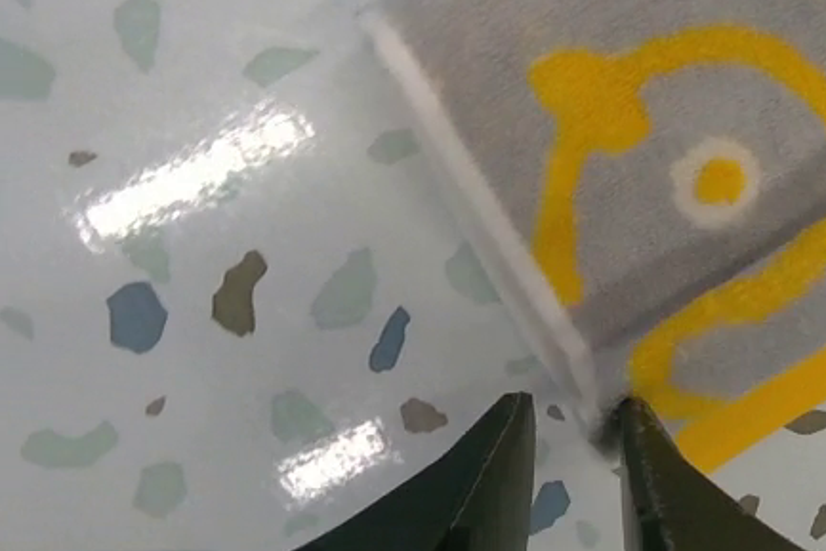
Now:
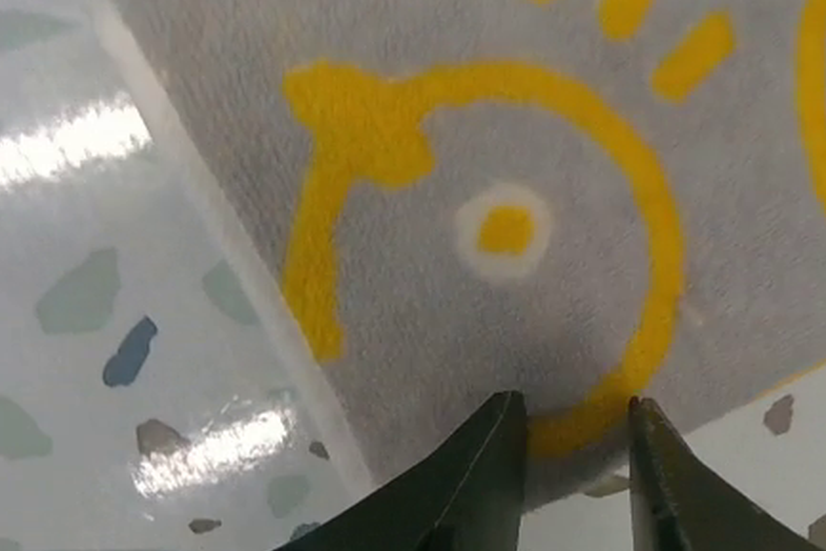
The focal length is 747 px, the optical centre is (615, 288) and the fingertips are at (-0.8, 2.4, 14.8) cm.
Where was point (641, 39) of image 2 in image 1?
out of view
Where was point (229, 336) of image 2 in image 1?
[471, 316]
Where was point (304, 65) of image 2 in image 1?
[545, 55]
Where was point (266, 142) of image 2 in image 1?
[518, 129]
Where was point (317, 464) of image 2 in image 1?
[554, 426]
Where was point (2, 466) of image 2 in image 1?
[299, 449]
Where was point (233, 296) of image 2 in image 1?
[473, 279]
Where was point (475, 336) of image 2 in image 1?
[700, 276]
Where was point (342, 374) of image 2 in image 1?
[585, 316]
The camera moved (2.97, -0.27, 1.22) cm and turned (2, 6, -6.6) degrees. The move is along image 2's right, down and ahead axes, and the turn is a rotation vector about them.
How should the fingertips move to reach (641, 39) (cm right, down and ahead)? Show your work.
Same point in image 1: out of view, so can't triangulate
Depth: about 15.2 cm
Right of the camera = (x - centre x) * depth / focal length = (641 - 615) * 15.2 / 747 = 0.5 cm
Down from the camera = (y - centre y) * depth / focal length = (39 - 288) * 15.2 / 747 = -5.1 cm
From the fingertips = (right, down, depth) - fingertips = (0.5, -5.1, 15.2) - (-0.8, 2.4, 14.8) = (1.3, -7.5, 0.4) cm
Between the fingers? no
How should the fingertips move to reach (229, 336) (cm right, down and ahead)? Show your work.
Same point in image 1: (471, 316)
Lens distortion: small
Corrected for the turn = (471, 316) rotated by (-2, -6, 6.6) degrees = (384, 321)
Disparity in x = 384 - 229 = 155 px
Pixels from centre = 384 - 615 = -231 px
Depth = (focal length * move right - pixels from centre * move ahead) / disparity = (747 * 2.97 - (-231) * 1.22) / 155 = (2218.59 - (-281.82)) / 155 = 2500.41 / 155 = 16.1 cm
Right of the camera = (x - centre x) * depth / focal length = (229 - 615) * 16.1 / 747 = -8.3 cm
Down from the camera = (y - centre y) * depth / focal length = (336 - 288) * 16.1 / 747 = 1.0 cm
From the fingertips = (right, down, depth) - fingertips = (-8.3, 1.0, 16.1) - (-0.8, 2.4, 14.8) = (-7.5, -1.4, 1.3) cm
Between the fingers? no
